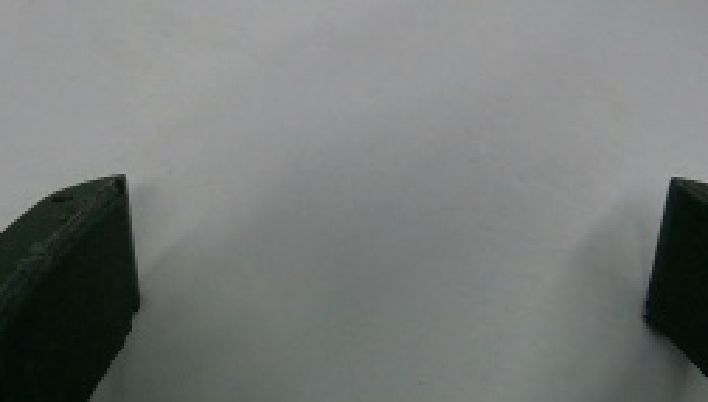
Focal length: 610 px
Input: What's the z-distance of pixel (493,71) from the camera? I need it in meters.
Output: 0.124
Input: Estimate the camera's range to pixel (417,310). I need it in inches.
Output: 4.1
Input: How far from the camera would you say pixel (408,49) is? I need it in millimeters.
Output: 126
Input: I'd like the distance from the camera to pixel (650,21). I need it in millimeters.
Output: 131
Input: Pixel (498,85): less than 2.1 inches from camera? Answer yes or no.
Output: No.
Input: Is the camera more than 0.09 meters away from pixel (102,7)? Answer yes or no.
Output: Yes.
